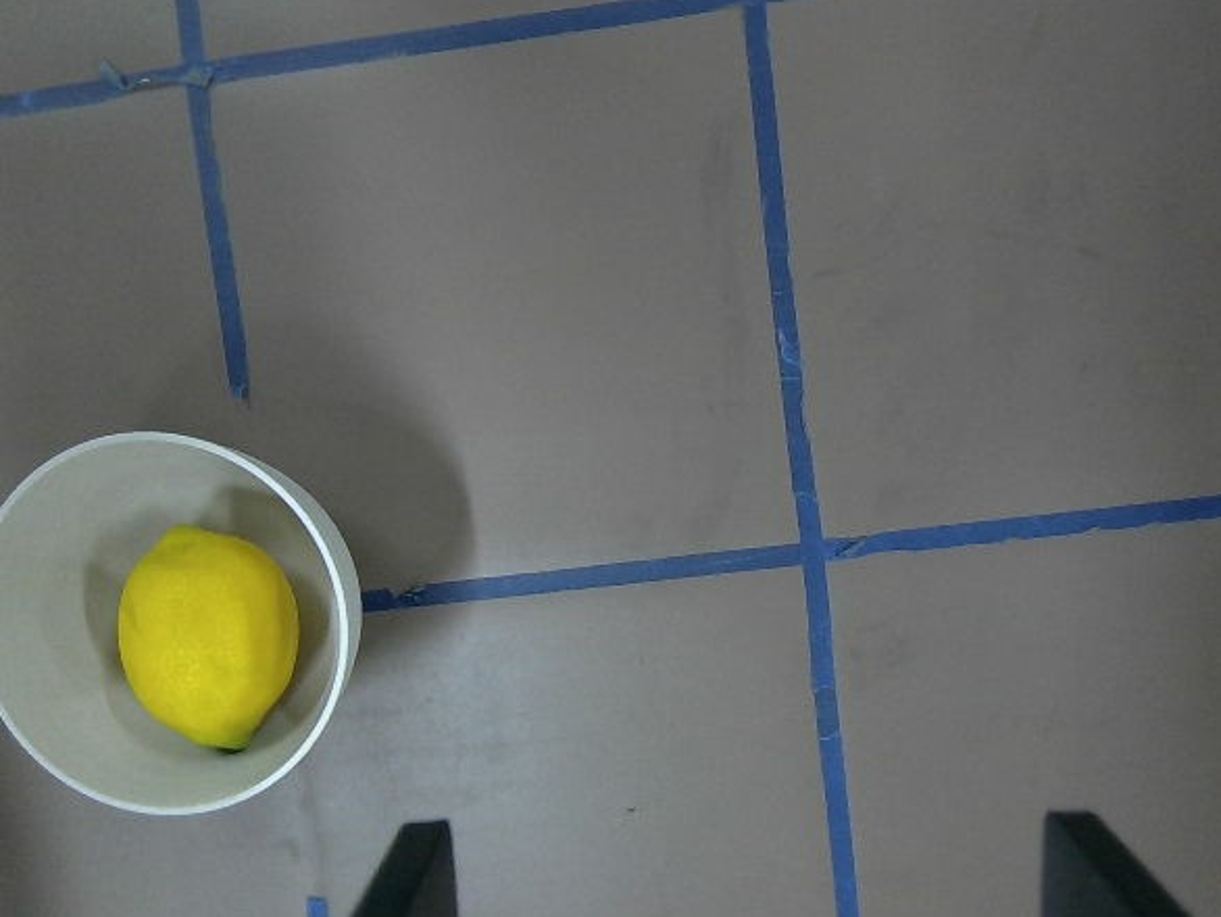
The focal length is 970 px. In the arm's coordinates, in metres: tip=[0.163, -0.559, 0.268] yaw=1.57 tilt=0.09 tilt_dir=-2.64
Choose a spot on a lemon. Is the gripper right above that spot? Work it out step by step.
Lemon: pixel (205, 603)
Going straight down, the gripper lands at: (728, 601)
Error right in the image ≈ -0.206 m
Error up in the image ≈ 0.012 m
Image right, in the arm's axes = (cos(yaw), sin(yaw)) = (cos(1.57), sin(1.57)) = (0.001, 1.000)
Image up, in the arm's axes = (-sin(yaw), cos(yaw)) = (-1.000, 0.001)
Move = error right × image right + error up × image up = -0.206 × (0.001, 1.000) + 0.012 × (-1.000, 0.001) = (-0.012, -0.206) m
New position = tip + move = (0.163, -0.559) + (-0.012, -0.206) = (0.151, -0.765) m
Length of the move = √((-0.012)² + (-0.206)²) = 0.206 m
Lined up (within 0.02 m)? 0.206 ≥ 0.02, so no
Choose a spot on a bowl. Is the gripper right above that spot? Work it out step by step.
Bowl: pixel (94, 509)
Going straight down, the gripper lands at: (728, 601)
Error right in the image ≈ -0.263 m
Error up in the image ≈ 0.049 m
Image right, in the arm's axes = (cos(yaw), sin(yaw)) = (cos(1.57), sin(1.57)) = (0.001, 1.000)
Image up, in the arm's axes = (-sin(yaw), cos(yaw)) = (-1.000, 0.001)
Move = error right × image right + error up × image up = -0.263 × (0.001, 1.000) + 0.049 × (-1.000, 0.001) = (-0.049, -0.263) m
New position = tip + move = (0.163, -0.559) + (-0.049, -0.263) = (0.114, -0.822) m
Length of the move = √((-0.049)² + (-0.263)²) = 0.268 m
Lined up (within 0.02 m)? 0.268 ≥ 0.02, so no
